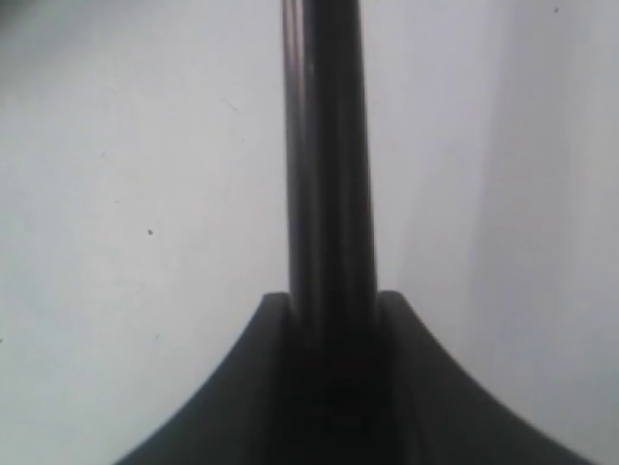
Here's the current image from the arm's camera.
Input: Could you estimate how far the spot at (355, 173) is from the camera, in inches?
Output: 4.0 inches from the camera.
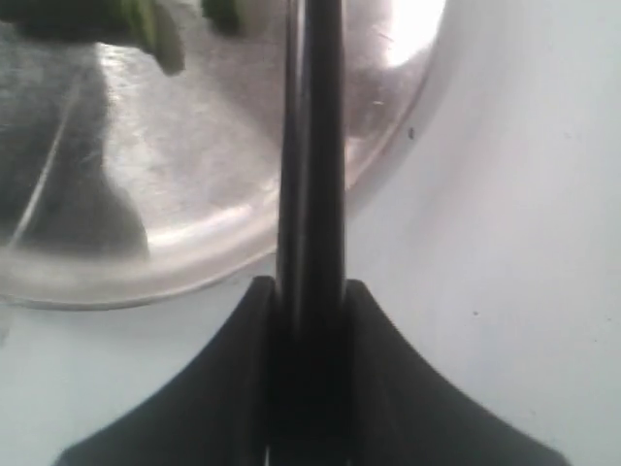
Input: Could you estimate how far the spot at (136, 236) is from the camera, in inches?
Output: 7.5 inches from the camera.
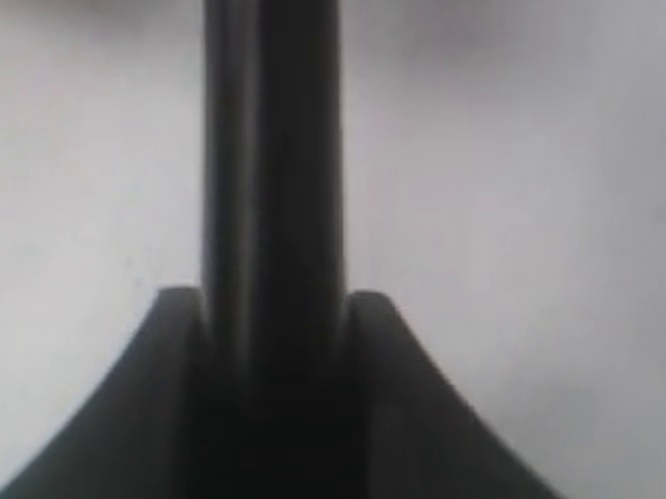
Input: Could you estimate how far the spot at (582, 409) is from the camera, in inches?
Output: 5.4 inches from the camera.
